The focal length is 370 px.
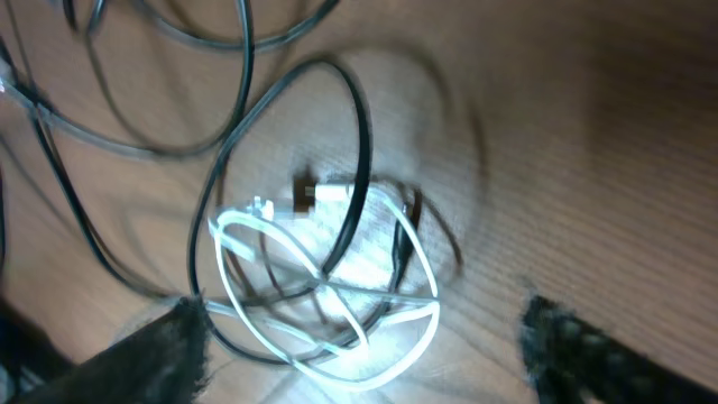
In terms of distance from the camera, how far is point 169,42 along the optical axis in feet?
0.630

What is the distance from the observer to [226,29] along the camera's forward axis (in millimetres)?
180

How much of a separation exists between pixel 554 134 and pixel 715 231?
68 mm

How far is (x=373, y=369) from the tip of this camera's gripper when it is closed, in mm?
125

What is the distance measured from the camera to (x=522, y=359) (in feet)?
0.571

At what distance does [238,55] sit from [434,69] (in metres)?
0.098

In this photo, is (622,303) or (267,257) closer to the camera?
(622,303)

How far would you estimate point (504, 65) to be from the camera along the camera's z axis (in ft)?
0.477

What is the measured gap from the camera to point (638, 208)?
14.3 cm

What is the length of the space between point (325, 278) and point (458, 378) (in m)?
0.086

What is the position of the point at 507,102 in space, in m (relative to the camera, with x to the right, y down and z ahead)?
(0.062, -0.040, 0.148)

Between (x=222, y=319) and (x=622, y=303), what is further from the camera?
(x=222, y=319)

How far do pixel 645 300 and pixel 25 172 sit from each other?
1.239ft

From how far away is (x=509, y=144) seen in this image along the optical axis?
5.99 inches

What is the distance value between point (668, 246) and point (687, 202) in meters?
0.018

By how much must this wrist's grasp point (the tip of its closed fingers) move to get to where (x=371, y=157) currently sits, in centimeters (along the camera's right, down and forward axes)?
(0.8, -5.5, 7.8)

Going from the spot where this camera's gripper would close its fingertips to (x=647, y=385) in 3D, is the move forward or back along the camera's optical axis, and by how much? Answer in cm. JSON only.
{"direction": "back", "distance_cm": 3.9}

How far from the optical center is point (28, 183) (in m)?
0.259

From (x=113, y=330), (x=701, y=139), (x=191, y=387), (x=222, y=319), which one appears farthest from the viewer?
(x=113, y=330)

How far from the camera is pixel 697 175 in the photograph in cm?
13.4

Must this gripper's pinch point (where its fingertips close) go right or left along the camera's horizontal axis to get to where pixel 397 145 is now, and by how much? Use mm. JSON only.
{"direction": "right", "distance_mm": 20}

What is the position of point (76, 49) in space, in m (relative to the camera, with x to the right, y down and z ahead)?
(-0.165, -0.089, 0.214)

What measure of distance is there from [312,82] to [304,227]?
74 mm

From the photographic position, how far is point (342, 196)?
18.2 cm

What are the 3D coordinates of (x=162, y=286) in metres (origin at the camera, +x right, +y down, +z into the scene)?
(-0.129, 0.058, 0.242)

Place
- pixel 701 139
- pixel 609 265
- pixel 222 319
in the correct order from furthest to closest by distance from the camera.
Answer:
pixel 222 319, pixel 609 265, pixel 701 139

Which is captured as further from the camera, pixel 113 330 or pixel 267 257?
pixel 113 330
